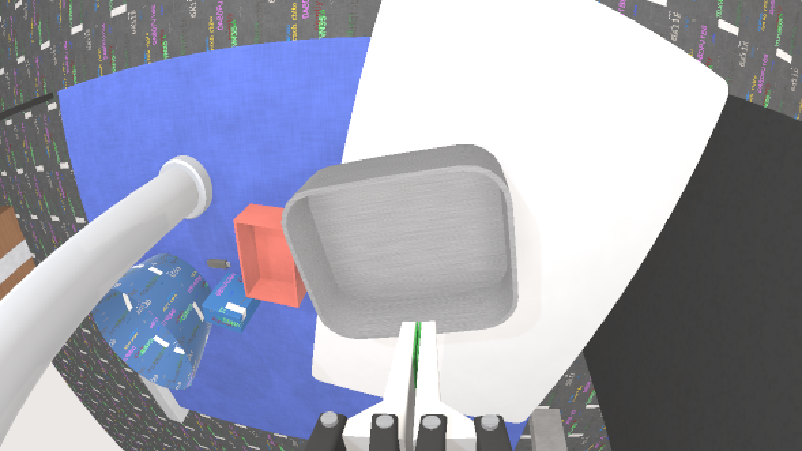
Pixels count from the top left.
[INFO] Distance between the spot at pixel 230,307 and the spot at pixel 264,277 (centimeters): 7.2 cm
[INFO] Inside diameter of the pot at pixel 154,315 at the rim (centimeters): 21.0 cm
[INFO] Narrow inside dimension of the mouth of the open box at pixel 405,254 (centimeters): 19.4 cm
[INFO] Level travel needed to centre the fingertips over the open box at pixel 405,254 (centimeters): 12.5 cm
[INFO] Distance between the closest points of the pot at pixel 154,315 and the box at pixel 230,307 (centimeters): 2.5 cm
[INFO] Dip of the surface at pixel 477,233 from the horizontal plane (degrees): 0°
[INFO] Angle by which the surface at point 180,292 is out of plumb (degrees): 12°
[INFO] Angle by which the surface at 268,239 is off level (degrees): 0°
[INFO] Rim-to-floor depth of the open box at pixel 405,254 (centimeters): 6.9 cm
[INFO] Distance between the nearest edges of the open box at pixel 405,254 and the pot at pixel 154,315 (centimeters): 20.9 cm
